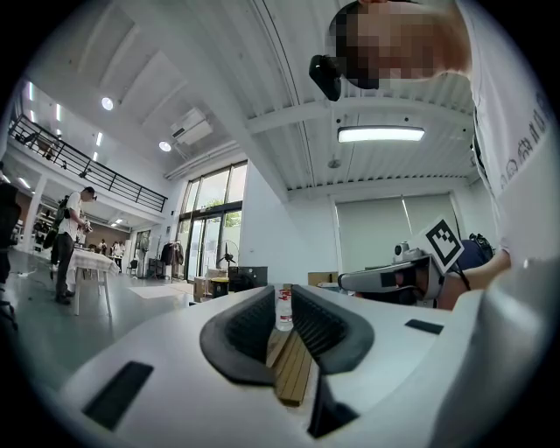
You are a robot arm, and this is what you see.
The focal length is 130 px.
Q1. Which has the lower depth value, pixel (x=374, y=216) or pixel (x=276, y=339)?
A1. pixel (x=276, y=339)

Q2. depth from camera for pixel (x=189, y=113)
In m, please. Just the number.
A2. 2.97

Q3. depth of pixel (x=285, y=220)
In m, please. Just the number.
A3. 3.06

